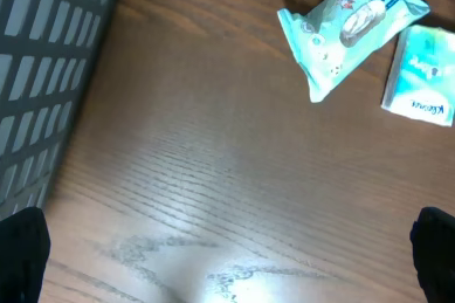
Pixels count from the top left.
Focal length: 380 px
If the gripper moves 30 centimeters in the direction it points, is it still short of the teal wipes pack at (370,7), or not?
no
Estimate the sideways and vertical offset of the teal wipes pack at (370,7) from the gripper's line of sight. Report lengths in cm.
right 11.2 centimeters, up 0.4 centimeters
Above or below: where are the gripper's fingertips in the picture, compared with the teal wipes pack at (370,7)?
below
